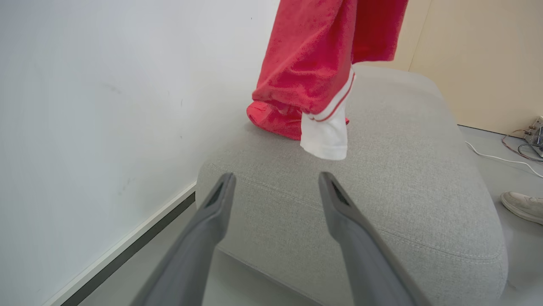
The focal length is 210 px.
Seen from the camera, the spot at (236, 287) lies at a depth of 51.8 cm.
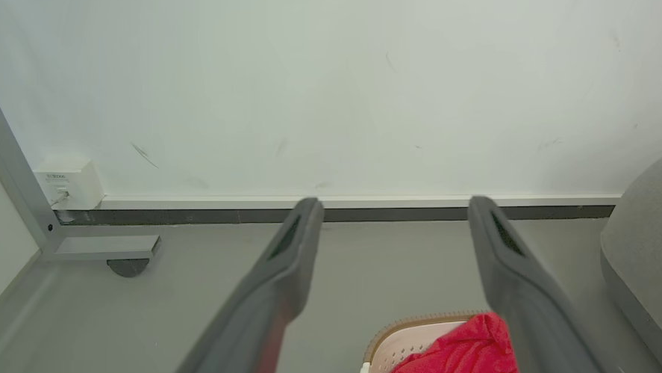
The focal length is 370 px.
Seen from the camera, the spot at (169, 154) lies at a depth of 77.1 cm.
